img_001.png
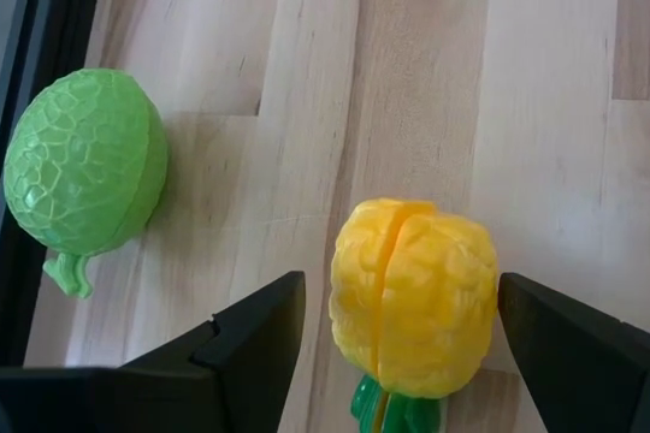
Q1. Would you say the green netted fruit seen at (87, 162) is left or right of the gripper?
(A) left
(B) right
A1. A

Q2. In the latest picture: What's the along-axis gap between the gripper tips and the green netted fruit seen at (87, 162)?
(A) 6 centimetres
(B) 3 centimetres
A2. B

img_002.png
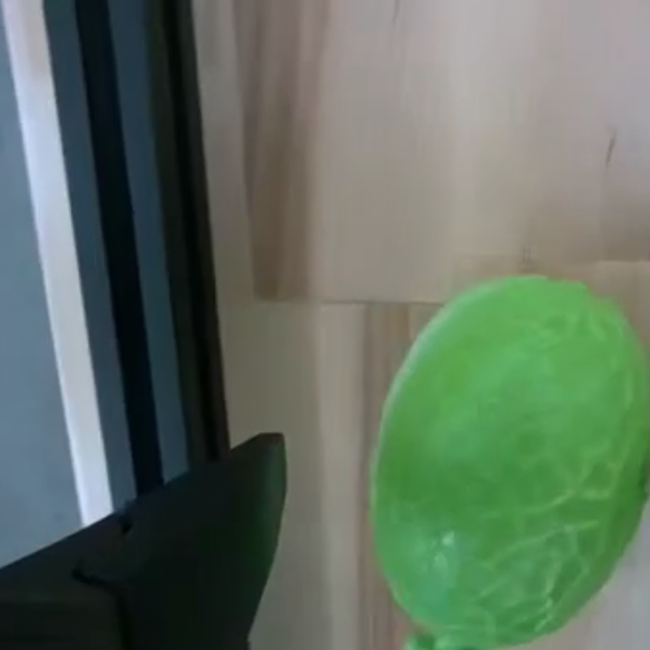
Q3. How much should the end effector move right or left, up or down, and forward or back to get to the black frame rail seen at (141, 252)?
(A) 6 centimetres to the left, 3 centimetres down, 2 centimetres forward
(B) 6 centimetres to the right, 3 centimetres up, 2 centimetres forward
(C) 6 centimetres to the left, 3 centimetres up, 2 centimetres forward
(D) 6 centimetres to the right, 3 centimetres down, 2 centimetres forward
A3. C

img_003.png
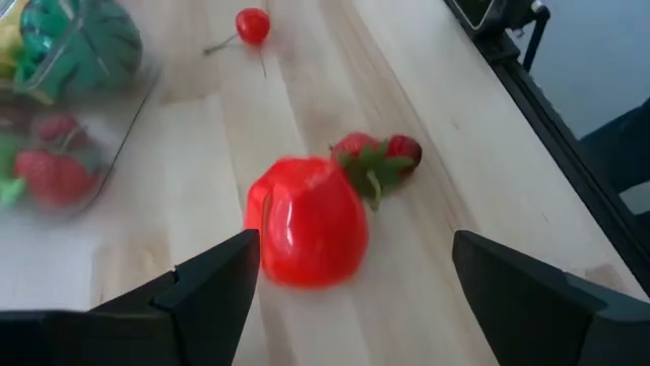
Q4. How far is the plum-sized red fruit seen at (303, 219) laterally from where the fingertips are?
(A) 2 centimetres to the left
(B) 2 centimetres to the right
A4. A

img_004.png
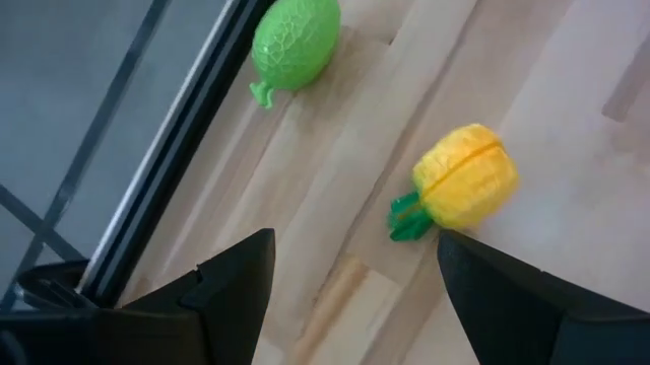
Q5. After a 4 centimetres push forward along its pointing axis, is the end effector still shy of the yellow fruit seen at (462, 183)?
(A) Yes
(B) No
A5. A

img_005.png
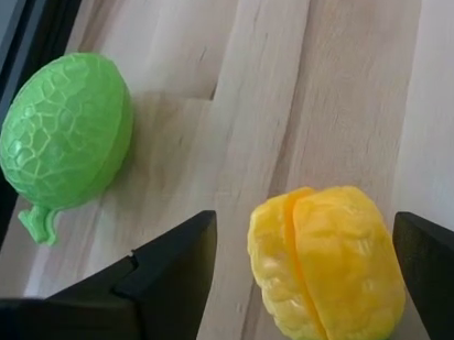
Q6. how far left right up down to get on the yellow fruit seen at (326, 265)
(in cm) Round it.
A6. 1 centimetre to the right, 1 centimetre down

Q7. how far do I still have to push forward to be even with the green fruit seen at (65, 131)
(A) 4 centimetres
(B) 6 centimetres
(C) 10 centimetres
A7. A

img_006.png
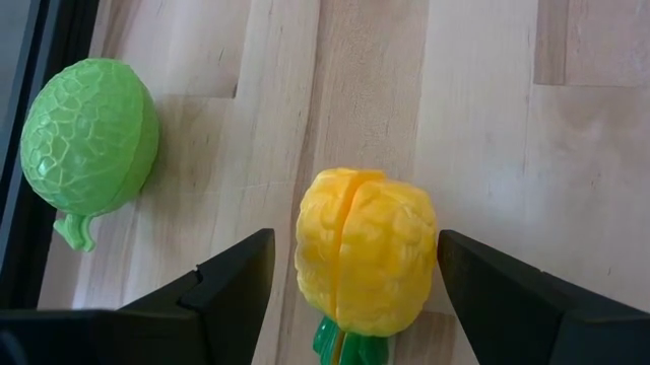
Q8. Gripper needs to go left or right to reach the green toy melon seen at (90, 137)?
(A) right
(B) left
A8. B

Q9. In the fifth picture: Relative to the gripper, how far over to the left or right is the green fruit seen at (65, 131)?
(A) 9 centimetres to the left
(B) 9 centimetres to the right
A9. A

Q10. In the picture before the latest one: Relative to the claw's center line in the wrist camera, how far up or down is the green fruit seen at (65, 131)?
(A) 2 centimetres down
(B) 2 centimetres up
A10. B

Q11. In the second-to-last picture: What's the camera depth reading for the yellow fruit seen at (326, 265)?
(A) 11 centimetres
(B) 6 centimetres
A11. A

